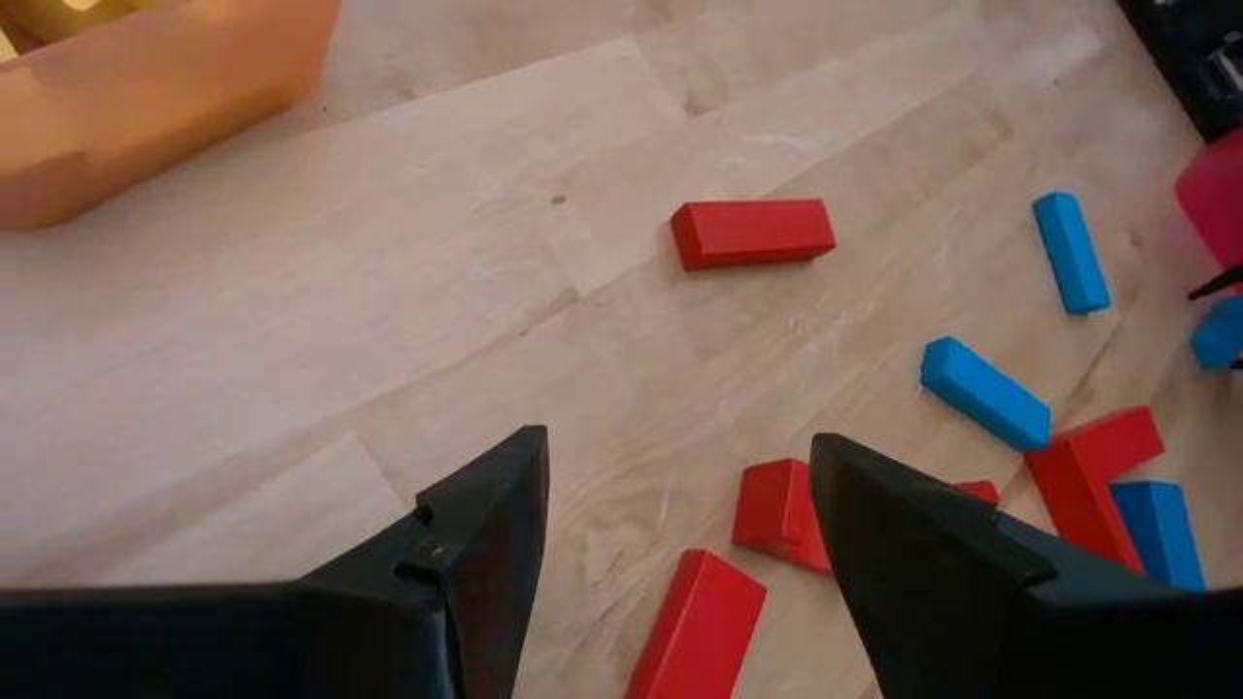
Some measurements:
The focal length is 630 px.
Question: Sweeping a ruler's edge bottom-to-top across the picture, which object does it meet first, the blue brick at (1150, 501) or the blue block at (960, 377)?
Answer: The blue brick.

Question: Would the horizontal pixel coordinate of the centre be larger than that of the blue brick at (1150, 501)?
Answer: No.

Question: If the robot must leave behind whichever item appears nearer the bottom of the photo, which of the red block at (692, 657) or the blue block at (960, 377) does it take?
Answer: The blue block.

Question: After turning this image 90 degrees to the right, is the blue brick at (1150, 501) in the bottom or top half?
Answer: Bottom.

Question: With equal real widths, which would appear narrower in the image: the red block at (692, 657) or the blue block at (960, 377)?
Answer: The blue block.

